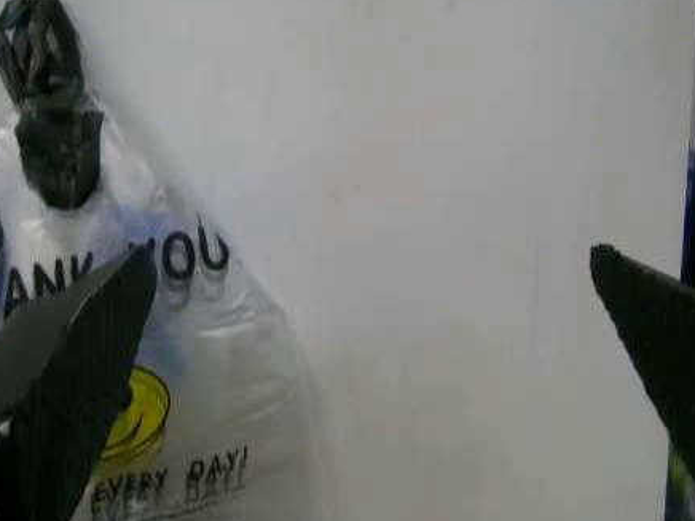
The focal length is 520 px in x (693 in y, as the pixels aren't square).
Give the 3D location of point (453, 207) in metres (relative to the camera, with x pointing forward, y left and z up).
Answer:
(0.429, -0.086, 0.032)

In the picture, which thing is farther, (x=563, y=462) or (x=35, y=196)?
(x=563, y=462)

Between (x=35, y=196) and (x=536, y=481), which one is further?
(x=536, y=481)

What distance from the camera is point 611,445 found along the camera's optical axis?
18.65 inches

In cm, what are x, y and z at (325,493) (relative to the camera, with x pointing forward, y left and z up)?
(48.1, 2.1, -16.2)

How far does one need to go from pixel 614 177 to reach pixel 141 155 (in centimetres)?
38.5

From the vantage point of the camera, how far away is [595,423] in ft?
1.539

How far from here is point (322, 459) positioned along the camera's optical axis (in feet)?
1.555

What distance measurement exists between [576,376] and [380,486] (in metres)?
0.188

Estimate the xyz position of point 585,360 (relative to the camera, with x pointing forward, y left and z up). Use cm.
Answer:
(45.7, -20.4, -6.5)

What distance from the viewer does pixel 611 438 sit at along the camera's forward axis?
47.3 cm

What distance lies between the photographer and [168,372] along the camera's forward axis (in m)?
0.412

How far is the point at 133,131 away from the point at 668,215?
44.1cm

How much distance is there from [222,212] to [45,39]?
0.541 ft

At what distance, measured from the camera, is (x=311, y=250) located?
43.6cm

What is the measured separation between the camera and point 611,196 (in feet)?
1.406

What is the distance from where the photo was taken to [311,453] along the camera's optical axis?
1.550ft

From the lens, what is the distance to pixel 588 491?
48.3 cm

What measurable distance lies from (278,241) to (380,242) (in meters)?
0.086

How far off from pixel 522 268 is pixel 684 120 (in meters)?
0.150
